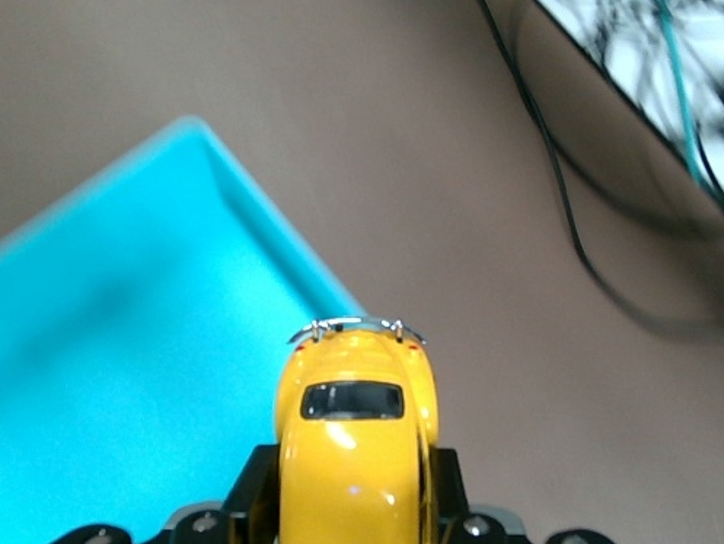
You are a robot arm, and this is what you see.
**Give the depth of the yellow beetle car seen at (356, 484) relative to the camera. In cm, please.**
13 centimeters, roughly.

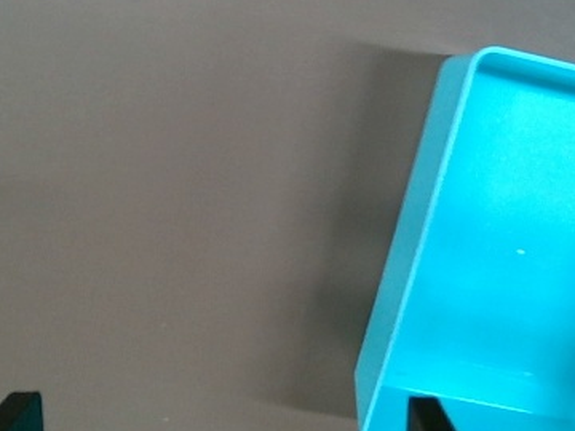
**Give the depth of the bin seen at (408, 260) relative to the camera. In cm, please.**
46 centimeters, roughly.

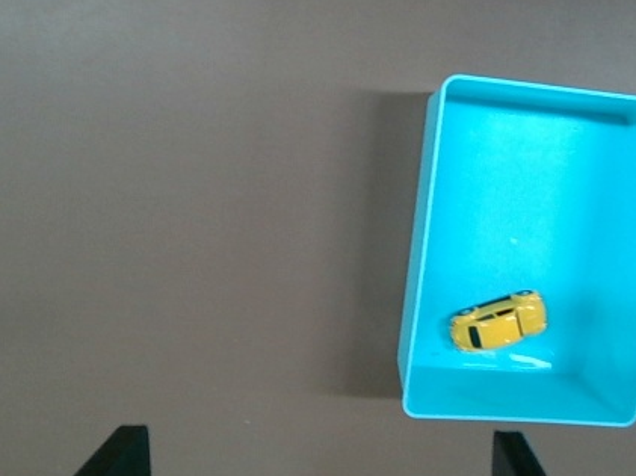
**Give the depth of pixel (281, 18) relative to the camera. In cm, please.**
58 centimeters, roughly.

